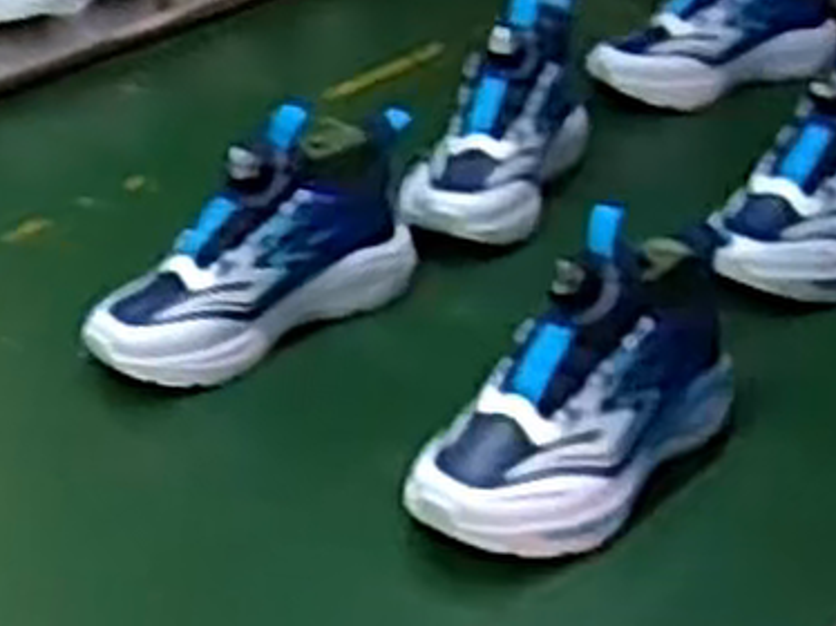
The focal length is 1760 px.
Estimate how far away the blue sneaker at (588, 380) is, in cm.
91.5
